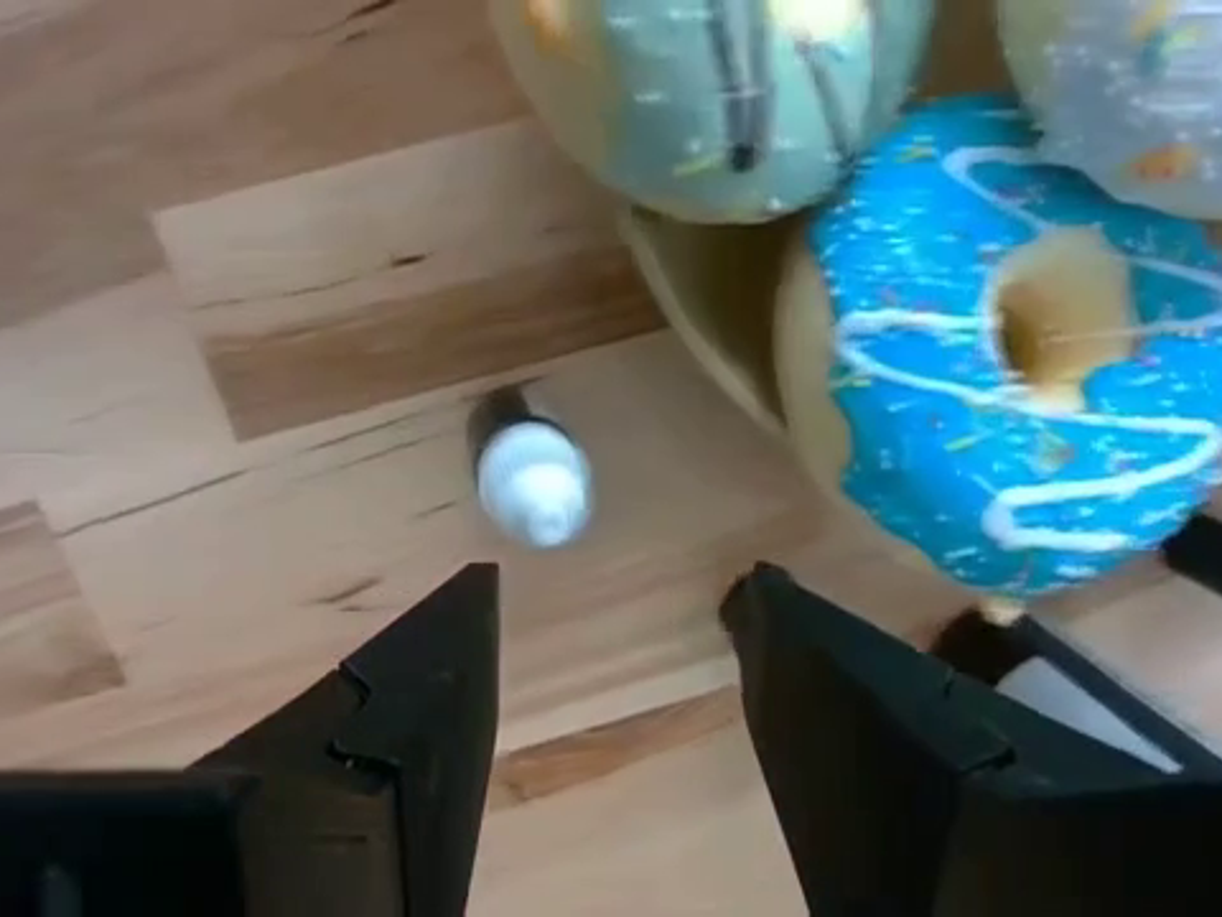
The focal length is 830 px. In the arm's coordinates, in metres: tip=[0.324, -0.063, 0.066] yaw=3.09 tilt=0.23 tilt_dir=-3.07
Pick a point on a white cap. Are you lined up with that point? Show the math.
White cap: pixel (535, 485)
Going straight down, the gripper lands at: (591, 546)
Gap right in the image ≈ -0.009 m
Gap up in the image ≈ 0.011 m
Image right, in the arm's axes = (cos(yaw), sin(yaw)) = (cos(3.09), sin(3.09)) = (-0.999, 0.052)
Image up, in the arm's axes = (-sin(yaw), cos(yaw)) = (-0.052, -0.999)
Move = gap right × image right + gap up × image up = -0.009 × (-0.999, 0.052) + 0.011 × (-0.052, -0.999) = (0.008, -0.011) m
Target = tip + move = (0.324, -0.063) + (0.008, -0.011) = (0.332, -0.074) m
Length of the move = √(0.008² + (-0.011)²) = 0.014 m
Lined up (within 0.02 m)? 0.014 < 0.02, so yes
